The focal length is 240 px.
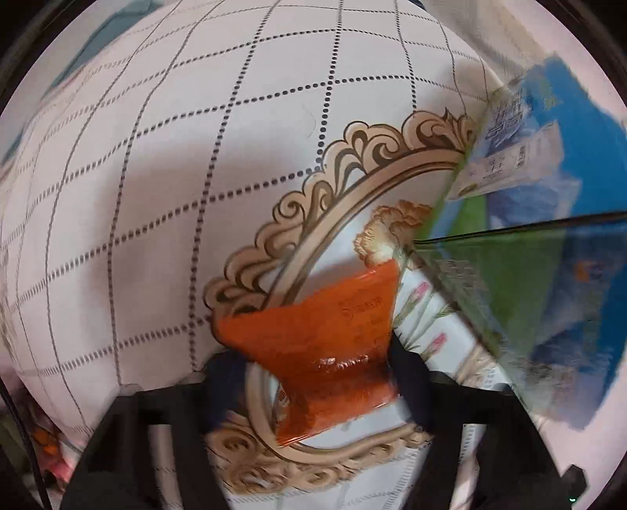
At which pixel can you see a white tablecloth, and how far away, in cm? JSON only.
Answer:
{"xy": [157, 196], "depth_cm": 11.6}

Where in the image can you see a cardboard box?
[529,275]

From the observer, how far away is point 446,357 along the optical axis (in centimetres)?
14.4

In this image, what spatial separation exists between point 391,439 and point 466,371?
0.256 ft

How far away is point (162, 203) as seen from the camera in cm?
11.6

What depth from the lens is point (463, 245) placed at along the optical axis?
0.081 meters

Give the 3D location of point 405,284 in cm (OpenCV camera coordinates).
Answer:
(5.3, 1.1, 13.2)

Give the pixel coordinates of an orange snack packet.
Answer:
(333,334)

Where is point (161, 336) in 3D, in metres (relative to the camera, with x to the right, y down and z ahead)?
(-0.090, 0.042, 0.119)

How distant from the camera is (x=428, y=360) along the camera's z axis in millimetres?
143

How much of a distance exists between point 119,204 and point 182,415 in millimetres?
129

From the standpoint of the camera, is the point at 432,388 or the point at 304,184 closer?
the point at 432,388

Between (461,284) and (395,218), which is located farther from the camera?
(395,218)

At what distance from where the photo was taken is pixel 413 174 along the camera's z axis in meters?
0.129

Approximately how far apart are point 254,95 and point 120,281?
141 mm

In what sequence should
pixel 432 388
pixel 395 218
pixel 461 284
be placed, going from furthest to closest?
pixel 395 218 → pixel 461 284 → pixel 432 388

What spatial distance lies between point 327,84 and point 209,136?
8.0 cm

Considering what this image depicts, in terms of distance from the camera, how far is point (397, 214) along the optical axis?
129 millimetres

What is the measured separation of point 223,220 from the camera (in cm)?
12.0

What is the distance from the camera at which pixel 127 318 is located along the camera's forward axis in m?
0.116
